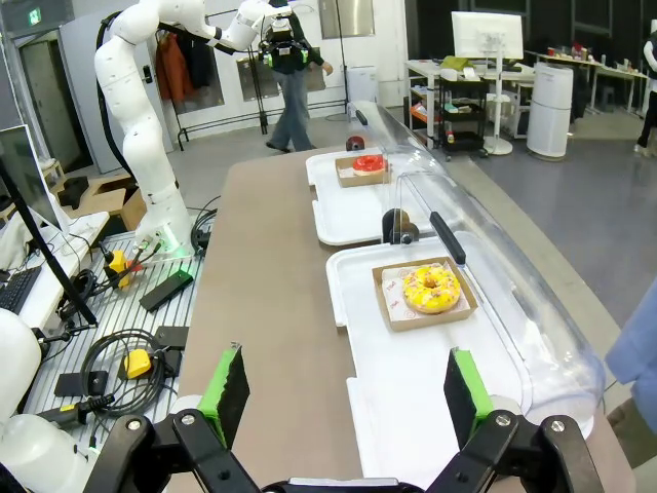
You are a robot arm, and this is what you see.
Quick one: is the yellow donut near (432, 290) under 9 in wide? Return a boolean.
True

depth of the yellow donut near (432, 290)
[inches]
Its depth is about 22.6 in.

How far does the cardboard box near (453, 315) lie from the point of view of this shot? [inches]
Roughly 21.5 in.

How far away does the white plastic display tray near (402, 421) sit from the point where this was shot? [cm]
Maybe 43.6 cm.

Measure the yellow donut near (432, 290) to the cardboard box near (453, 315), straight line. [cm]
Straight line: 5.4 cm.

